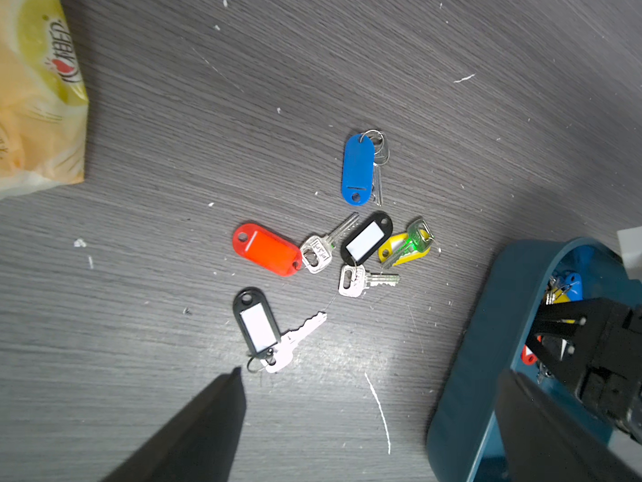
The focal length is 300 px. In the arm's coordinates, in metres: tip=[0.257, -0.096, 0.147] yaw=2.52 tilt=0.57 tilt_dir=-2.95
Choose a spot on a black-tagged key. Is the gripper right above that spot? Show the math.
Black-tagged key: pixel (254, 319)
Where the gripper would land: (288, 285)
Gap right in the picture ≈ -0.023 m
Gap up in the picture ≈ -0.019 m
Picture right, in the arm's axes = (cos(yaw), sin(yaw)) = (cos(2.52), sin(2.52)) = (-0.813, 0.582)
Picture up, in the arm's axes = (-sin(yaw), cos(yaw)) = (-0.582, -0.813)
Move = gap right × picture right + gap up × picture up = -0.023 × (-0.813, 0.582) + (-0.019) × (-0.582, -0.813) = (0.030, 0.002) m
Target = tip + move = (0.257, -0.096) + (0.030, 0.002) = (0.287, -0.094) m
Length of the move = √(0.030² + 0.002²) = 0.030 m
Lined up (within 0.02 m)? 0.030 ≥ 0.02, so no
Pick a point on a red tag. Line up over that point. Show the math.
Red tag: pixel (268, 249)
Where the gripper would land: (288, 285)
Gap right in the picture ≈ -0.014 m
Gap up in the picture ≈ 0.026 m
Picture right, in the arm's axes = (cos(yaw), sin(yaw)) = (cos(2.52), sin(2.52)) = (-0.813, 0.582)
Picture up, in the arm's axes = (-sin(yaw), cos(yaw)) = (-0.582, -0.813)
Move = gap right × picture right + gap up × picture up = -0.014 × (-0.813, 0.582) + 0.026 × (-0.582, -0.813) = (-0.004, -0.029) m
Target = tip + move = (0.257, -0.096) + (-0.004, -0.029) = (0.253, -0.125) m
Length of the move = √((-0.004)² + (-0.029)²) = 0.029 m
Lined up before the move (within 0.02 m)? 0.029 ≥ 0.02, so no
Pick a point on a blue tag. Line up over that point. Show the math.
Blue tag: pixel (357, 168)
Where the gripper would land: (288, 285)
Gap right in the picture ≈ 0.050 m
Gap up in the picture ≈ 0.078 m
Picture right, in the arm's axes = (cos(yaw), sin(yaw)) = (cos(2.52), sin(2.52)) = (-0.813, 0.582)
Picture up, in the arm's axes = (-sin(yaw), cos(yaw)) = (-0.582, -0.813)
Move = gap right × picture right + gap up × picture up = 0.050 × (-0.813, 0.582) + 0.078 × (-0.582, -0.813) = (-0.086, -0.034) m
Target = tip + move = (0.257, -0.096) + (-0.086, -0.034) = (0.171, -0.130) m
Length of the move = √((-0.086)² + (-0.034)²) = 0.092 m
Lined up before the move (within 0.02 m)? 0.092 ≥ 0.02, so no
